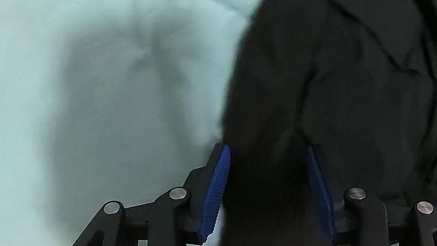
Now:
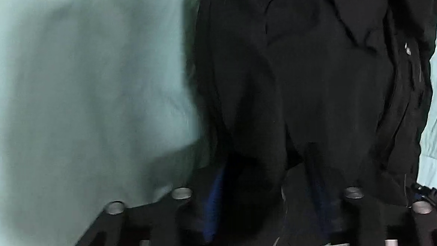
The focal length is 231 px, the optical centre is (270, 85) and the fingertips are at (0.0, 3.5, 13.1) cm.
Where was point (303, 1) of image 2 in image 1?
[347, 38]
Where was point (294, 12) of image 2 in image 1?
[340, 49]
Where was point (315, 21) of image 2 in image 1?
[360, 54]
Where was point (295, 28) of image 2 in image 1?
[343, 64]
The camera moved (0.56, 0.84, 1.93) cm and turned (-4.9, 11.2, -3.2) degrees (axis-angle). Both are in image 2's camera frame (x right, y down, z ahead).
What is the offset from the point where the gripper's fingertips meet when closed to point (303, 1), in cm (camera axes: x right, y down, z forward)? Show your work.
In image 1: (347, 38)
Lens distortion: too large to triangulate
Depth by eye ≈ 14.1 cm
Right of the camera ≈ 2.2 cm
Down from the camera ≈ -5.4 cm
From the fingertips = (right, down, depth) - fingertips = (2.2, -5.4, 14.1) - (0.0, 3.5, 13.1) = (2.2, -8.9, 1.0) cm
Between the fingers? no
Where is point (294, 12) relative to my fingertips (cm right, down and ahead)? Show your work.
In image 1: (340, 49)
Lens distortion: small
With the camera's turn undone = (340, 49) rotated by (4.9, -11.2, 3.2) degrees = (296, 33)
Parallax in y = 33 - 12 = 21 px
Pixels from centre = 33 - 85 = -52 px
Depth = (focal length × move down - pixels from centre × move ahead) / parallax = (231 × 0.84 - (-52) × 1.93) / 21 = (194.04 - (-100.36)) / 21 = 294.4 / 21 = 14.0 cm
Right of the camera ≈ 1.5 cm
Down from the camera ≈ -4.6 cm
From the fingertips = (right, down, depth) - fingertips = (1.5, -4.6, 14.0) - (0.0, 3.5, 13.1) = (1.5, -8.1, 0.9) cm
Between the fingers? no
